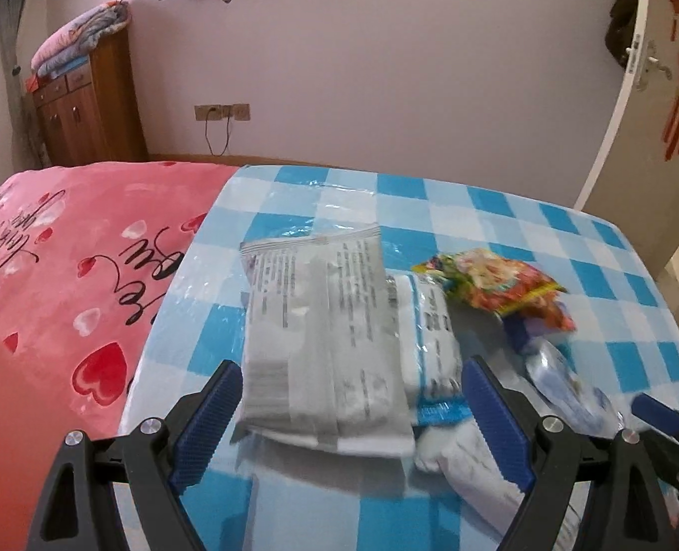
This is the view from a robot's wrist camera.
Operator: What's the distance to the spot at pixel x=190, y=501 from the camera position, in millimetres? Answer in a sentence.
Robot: Seen from the camera, the spot at pixel x=190, y=501 lies at a depth of 116 mm.
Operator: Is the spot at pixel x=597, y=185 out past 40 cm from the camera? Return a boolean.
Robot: true
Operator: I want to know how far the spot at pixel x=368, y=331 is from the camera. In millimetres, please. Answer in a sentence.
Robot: The distance between the lens and the spot at pixel x=368, y=331 is 157 mm.
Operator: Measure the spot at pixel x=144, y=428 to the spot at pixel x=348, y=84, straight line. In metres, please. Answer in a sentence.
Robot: The actual distance between the spot at pixel x=144, y=428 and the spot at pixel x=348, y=84 is close to 1.380 m.
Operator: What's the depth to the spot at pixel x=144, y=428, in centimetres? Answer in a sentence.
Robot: The spot at pixel x=144, y=428 has a depth from the camera of 6.4 cm.
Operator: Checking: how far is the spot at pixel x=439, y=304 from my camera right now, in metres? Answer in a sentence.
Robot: The depth of the spot at pixel x=439, y=304 is 0.176 m.
